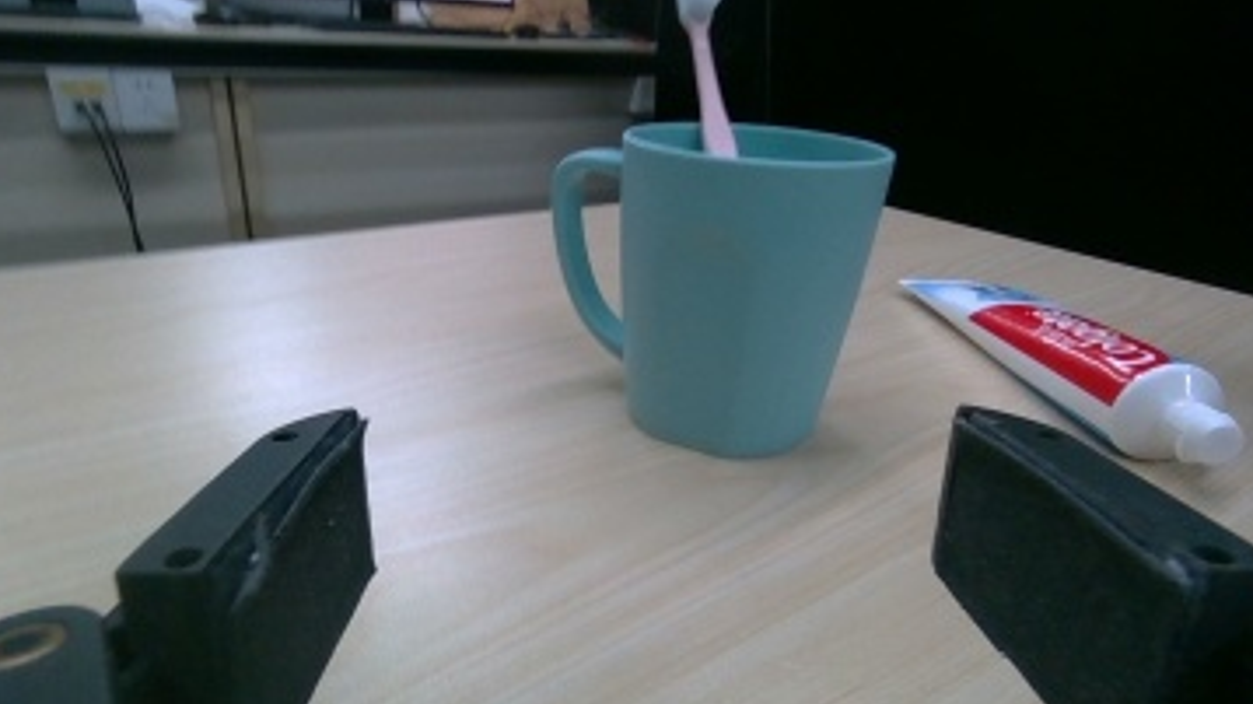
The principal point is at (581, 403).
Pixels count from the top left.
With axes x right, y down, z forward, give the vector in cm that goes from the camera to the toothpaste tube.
(19.8, -0.2, 26.4)

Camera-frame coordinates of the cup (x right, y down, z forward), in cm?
(4.8, -5.0, 21.9)

